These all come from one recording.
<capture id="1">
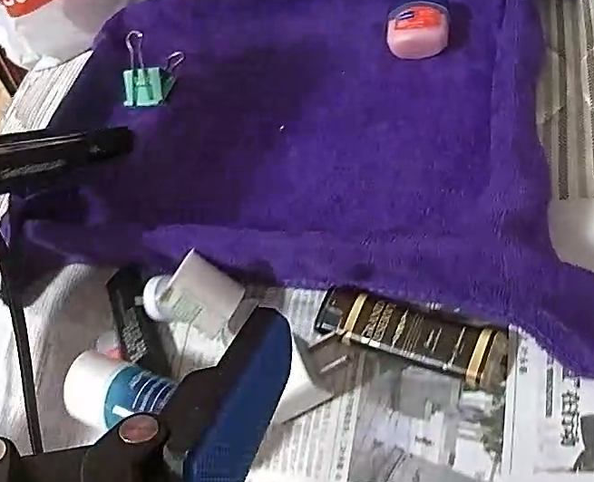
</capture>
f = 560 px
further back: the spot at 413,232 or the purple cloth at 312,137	The purple cloth at 312,137
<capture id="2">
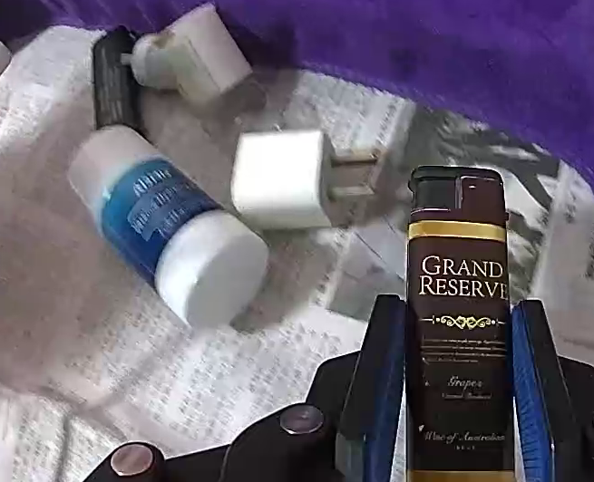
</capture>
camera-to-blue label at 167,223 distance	16.5 cm
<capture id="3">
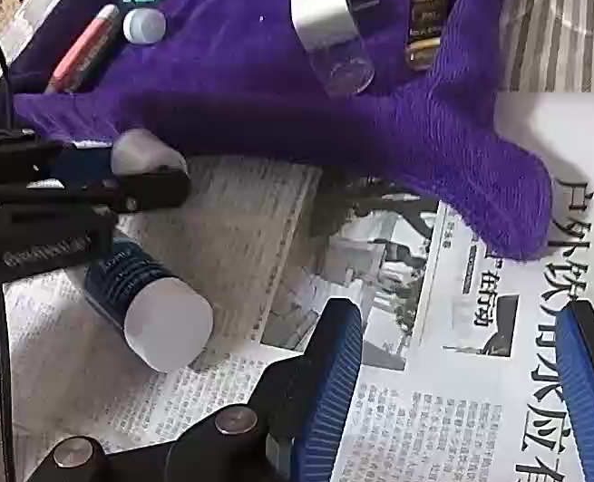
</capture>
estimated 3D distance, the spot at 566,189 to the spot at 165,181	17.6 cm
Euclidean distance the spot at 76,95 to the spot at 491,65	22.8 cm
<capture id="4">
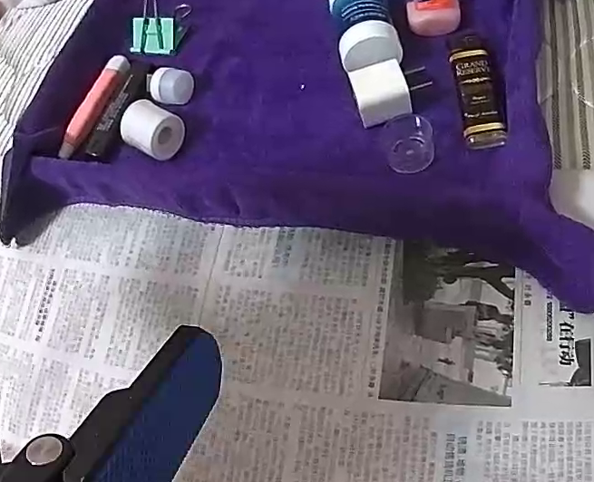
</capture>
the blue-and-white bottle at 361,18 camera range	30.2 cm
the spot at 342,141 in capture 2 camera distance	19.8 cm
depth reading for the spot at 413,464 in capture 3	17.1 cm
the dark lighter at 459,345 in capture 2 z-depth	11.1 cm
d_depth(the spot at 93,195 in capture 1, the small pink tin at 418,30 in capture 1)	9.0 cm
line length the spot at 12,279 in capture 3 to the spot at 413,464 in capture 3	14.7 cm
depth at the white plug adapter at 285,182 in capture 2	17.0 cm
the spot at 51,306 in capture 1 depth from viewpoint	34.5 cm
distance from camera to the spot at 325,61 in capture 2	20.1 cm
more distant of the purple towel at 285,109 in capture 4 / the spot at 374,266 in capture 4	The purple towel at 285,109 in capture 4
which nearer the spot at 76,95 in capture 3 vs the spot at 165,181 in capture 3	The spot at 165,181 in capture 3
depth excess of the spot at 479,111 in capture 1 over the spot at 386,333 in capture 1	3.5 cm
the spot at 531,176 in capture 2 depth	17.0 cm
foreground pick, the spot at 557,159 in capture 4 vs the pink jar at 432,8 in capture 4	The spot at 557,159 in capture 4
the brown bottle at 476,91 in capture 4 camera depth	28.6 cm
